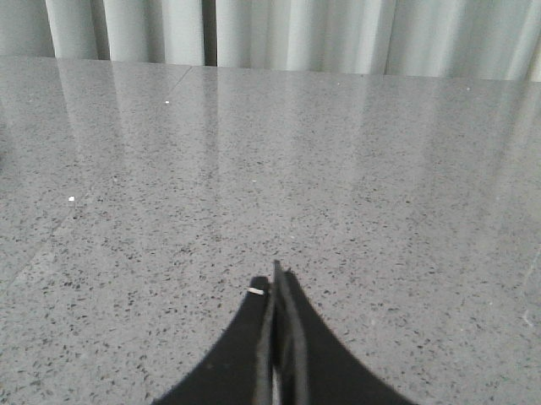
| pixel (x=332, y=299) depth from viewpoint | 219 mm |
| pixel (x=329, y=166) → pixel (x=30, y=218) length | 230 mm |
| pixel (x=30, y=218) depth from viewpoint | 272 mm |
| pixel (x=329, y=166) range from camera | 363 mm |
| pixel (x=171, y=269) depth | 234 mm |
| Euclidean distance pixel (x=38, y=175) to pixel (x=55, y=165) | 17 mm |
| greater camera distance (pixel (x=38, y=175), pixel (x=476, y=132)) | pixel (x=476, y=132) |
